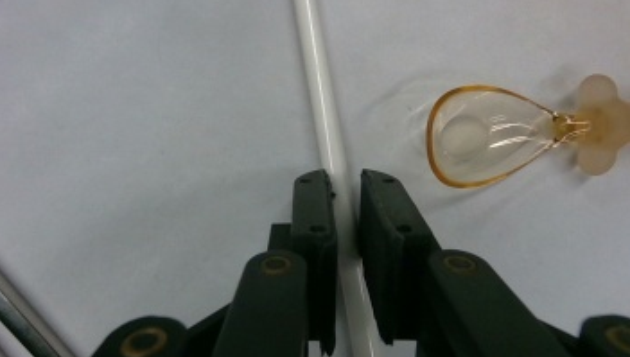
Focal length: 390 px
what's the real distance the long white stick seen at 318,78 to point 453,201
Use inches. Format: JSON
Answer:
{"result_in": 2.1}
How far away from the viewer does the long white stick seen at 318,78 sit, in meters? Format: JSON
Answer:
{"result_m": 0.112}
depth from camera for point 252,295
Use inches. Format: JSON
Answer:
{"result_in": 2.4}
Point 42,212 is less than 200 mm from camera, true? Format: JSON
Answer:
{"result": true}
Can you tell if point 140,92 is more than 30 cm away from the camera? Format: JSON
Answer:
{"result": false}
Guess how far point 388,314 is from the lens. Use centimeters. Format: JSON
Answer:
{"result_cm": 7.4}
